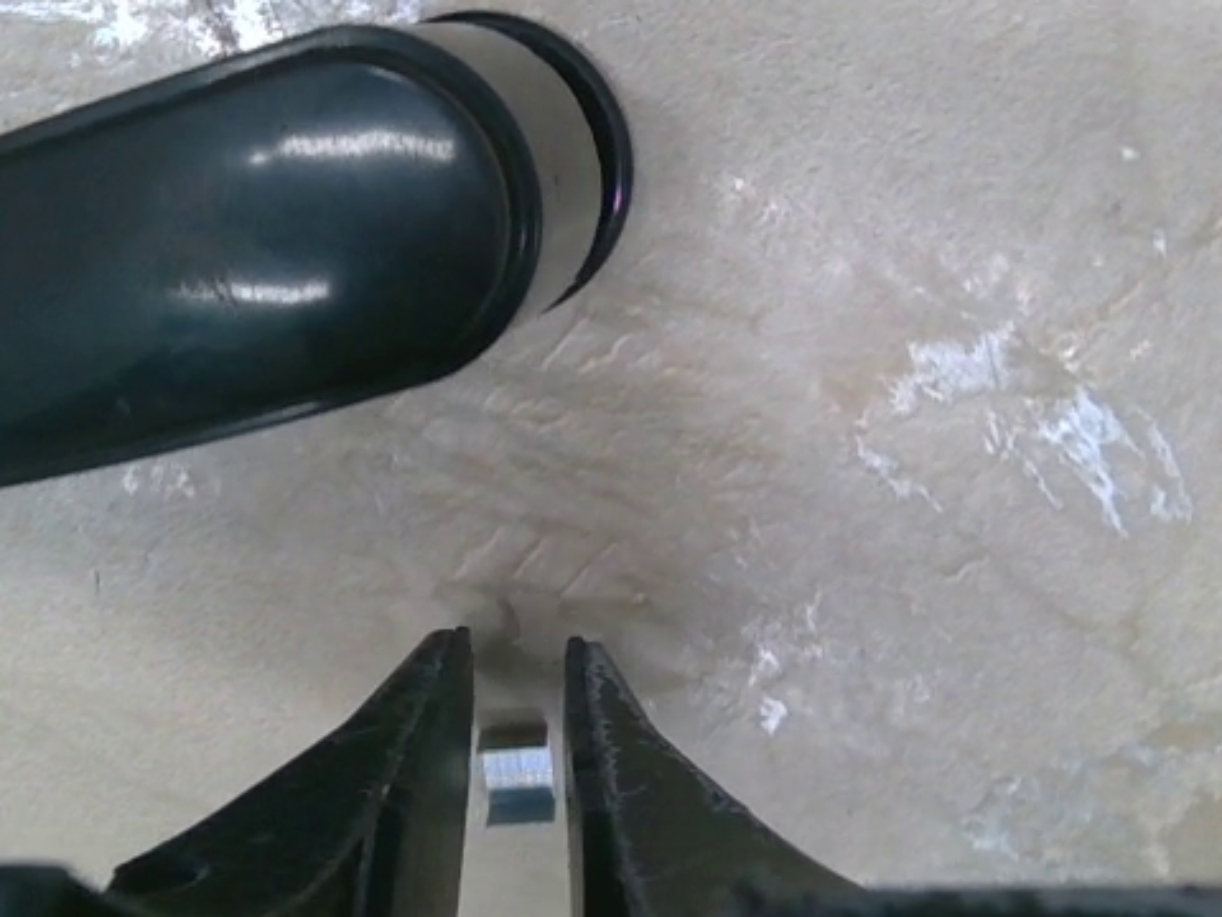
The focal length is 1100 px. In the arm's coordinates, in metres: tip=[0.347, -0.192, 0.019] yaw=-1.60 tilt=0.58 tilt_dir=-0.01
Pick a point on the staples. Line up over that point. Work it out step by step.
Staples: pixel (515, 773)
Where the gripper would land: (518, 638)
Offset right in the picture ≈ 0.001 m
Offset up in the picture ≈ -0.019 m
Picture right, in the arm's axes = (cos(yaw), sin(yaw)) = (cos(-1.60), sin(-1.60)) = (-0.029, -1.000)
Picture up, in the arm's axes = (-sin(yaw), cos(yaw)) = (1.000, -0.029)
Move = offset right × picture right + offset up × picture up = 0.001 × (-0.029, -1.000) + (-0.019) × (1.000, -0.029) = (-0.019, 0.000) m
New position = tip + move = (0.347, -0.192) + (-0.019, 0.000) = (0.328, -0.192) m
Length of the move = √((-0.019)² + 0.000²) = 0.019 m
Already lined up (within 0.02 m)? 0.019 < 0.02, so yes
